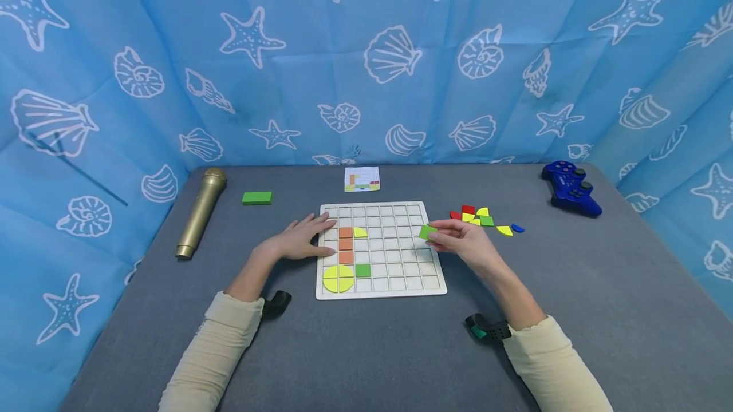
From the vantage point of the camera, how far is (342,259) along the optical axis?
0.51 m

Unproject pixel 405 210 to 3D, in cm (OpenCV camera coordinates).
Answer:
(9.3, 1.3, 58.1)

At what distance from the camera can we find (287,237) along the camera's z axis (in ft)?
1.48

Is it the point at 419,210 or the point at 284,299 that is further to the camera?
the point at 419,210

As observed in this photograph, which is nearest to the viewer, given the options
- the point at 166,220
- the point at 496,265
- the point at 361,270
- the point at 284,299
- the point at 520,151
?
the point at 496,265

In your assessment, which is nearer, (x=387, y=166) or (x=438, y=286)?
(x=438, y=286)

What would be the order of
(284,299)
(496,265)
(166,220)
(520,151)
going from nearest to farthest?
(496,265), (284,299), (166,220), (520,151)

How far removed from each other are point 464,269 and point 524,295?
131 millimetres

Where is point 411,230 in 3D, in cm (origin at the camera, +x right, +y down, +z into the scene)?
(9.9, 5.8, 54.5)

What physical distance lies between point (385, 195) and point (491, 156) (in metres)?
0.29

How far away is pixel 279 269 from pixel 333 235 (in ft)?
0.40

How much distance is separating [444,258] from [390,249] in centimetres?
9.9

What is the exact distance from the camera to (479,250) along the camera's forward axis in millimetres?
401

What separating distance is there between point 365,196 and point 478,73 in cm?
33.7

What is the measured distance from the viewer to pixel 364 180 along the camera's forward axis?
0.64m

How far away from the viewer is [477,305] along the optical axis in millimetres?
442

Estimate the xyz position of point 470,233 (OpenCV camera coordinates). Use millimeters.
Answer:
(169, 50, 423)

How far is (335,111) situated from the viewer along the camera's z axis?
551mm

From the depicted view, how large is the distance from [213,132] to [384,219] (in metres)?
0.43

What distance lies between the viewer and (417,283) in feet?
1.55

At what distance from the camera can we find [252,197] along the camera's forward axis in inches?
23.39

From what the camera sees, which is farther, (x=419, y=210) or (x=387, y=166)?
(x=387, y=166)

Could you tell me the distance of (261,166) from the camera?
700 millimetres
